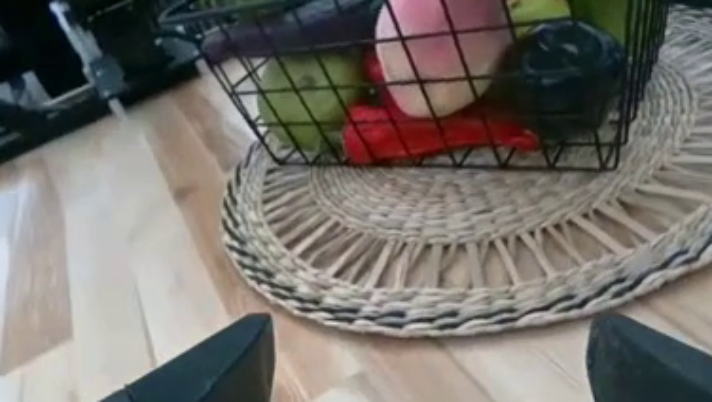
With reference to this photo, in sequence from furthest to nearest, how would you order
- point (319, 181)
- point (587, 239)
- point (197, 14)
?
point (319, 181), point (197, 14), point (587, 239)

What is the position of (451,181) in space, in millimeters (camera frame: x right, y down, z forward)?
(58, -12, 377)

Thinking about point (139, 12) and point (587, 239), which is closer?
point (587, 239)

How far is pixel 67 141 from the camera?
73.5 centimetres

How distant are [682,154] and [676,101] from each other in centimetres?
5.6

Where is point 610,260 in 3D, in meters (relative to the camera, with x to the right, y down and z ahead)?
(0.117, 0.028, 0.280)

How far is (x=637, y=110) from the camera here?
0.367m

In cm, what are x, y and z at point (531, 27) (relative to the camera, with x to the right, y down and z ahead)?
(9.1, -9.0, 32.4)

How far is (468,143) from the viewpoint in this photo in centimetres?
37.5

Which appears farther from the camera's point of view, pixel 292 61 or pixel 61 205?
pixel 61 205

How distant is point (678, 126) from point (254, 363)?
33.7 centimetres

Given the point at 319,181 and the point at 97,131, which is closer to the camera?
the point at 319,181

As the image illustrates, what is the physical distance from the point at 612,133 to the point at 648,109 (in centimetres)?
3.9

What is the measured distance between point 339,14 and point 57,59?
0.857m

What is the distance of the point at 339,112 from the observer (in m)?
0.407

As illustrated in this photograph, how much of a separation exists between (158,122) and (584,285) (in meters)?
0.525

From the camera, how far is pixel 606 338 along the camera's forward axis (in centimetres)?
9.6

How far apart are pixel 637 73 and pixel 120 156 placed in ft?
1.602

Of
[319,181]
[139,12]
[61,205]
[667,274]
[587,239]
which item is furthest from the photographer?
[139,12]

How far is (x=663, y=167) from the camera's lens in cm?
32.9

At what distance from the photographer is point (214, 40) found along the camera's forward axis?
403 mm

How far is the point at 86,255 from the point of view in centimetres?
46.6

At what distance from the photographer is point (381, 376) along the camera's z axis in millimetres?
270
